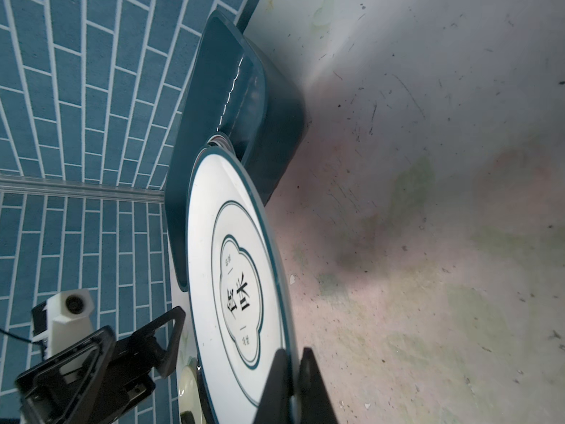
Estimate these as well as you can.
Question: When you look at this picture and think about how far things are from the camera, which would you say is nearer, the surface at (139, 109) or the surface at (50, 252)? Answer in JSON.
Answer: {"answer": "surface at (139, 109)"}

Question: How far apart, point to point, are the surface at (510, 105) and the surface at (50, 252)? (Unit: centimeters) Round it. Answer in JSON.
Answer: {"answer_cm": 94}

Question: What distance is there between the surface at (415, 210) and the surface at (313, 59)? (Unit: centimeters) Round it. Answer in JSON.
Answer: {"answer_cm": 21}

